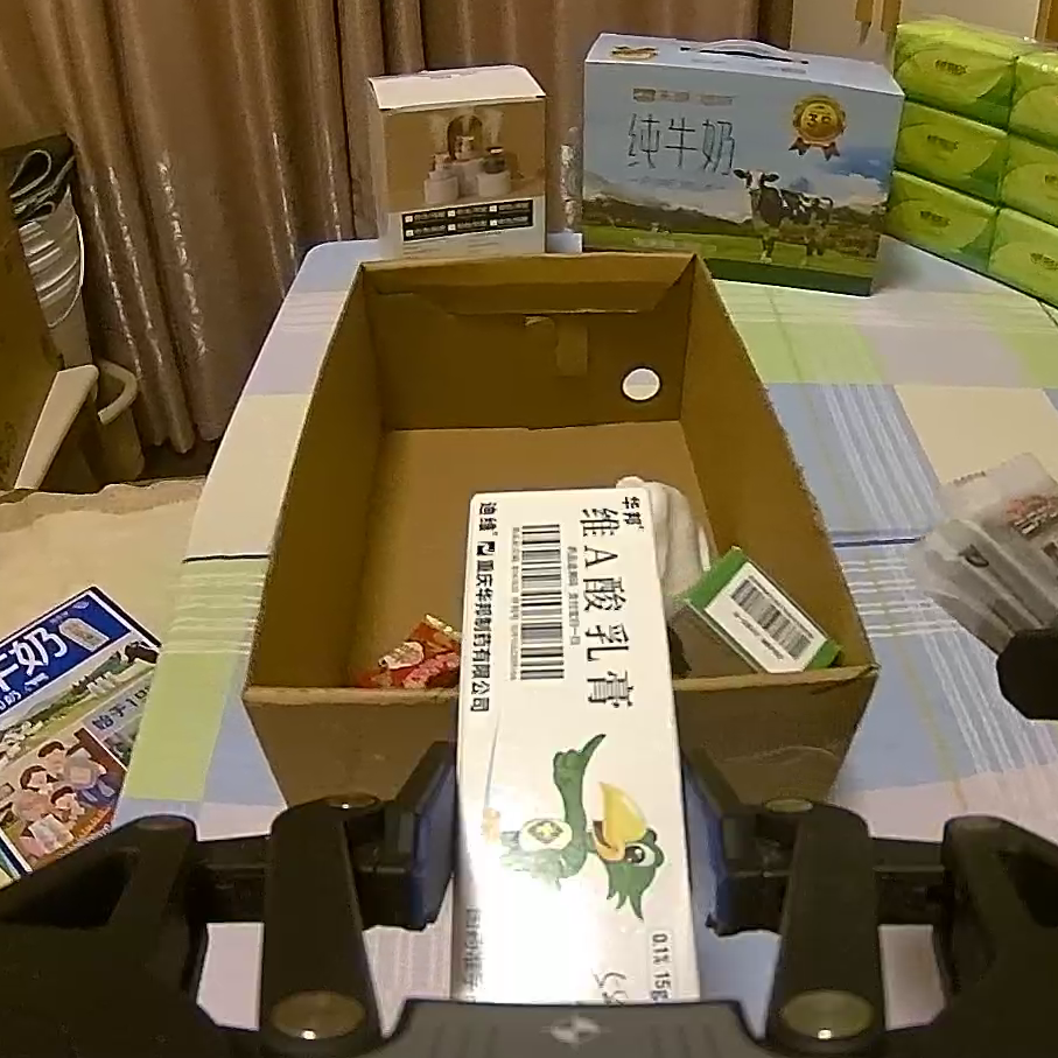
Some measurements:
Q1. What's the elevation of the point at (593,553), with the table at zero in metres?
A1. About 0.234 m

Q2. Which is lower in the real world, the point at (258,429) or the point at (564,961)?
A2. The point at (258,429)

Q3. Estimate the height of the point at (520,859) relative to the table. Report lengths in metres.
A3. About 0.226 m

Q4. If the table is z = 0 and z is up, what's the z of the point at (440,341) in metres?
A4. About 0.072 m

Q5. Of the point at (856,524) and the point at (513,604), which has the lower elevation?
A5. The point at (856,524)

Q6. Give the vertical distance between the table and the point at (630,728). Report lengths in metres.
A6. About 0.229 m

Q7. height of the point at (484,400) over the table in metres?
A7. About 0.026 m

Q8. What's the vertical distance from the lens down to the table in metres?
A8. About 0.352 m

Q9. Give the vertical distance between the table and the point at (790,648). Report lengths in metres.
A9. About 0.116 m

